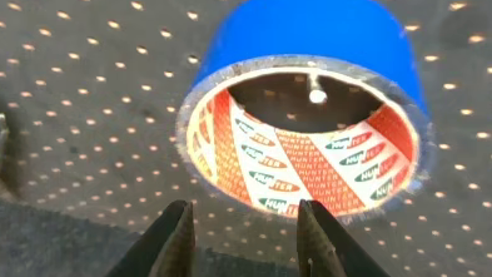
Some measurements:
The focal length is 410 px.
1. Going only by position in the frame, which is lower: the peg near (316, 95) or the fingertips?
the fingertips
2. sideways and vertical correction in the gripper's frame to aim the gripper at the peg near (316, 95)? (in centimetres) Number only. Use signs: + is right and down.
[+3.0, +2.0]
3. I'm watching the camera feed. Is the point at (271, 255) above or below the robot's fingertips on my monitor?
below
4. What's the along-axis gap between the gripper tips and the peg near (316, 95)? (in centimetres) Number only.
8.8
